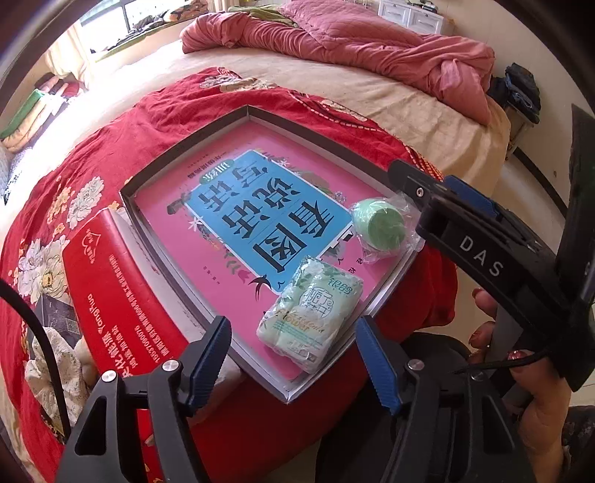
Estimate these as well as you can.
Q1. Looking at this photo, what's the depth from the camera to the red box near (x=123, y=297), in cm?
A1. 11 centimetres

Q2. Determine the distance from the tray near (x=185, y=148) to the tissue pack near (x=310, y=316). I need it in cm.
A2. 27 centimetres

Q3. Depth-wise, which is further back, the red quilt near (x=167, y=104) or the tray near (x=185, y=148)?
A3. the red quilt

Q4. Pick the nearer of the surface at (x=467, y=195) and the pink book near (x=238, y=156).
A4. the surface at (x=467, y=195)

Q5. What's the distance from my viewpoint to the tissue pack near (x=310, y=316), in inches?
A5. 6 inches

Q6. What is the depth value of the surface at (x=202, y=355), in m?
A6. 0.08 metres

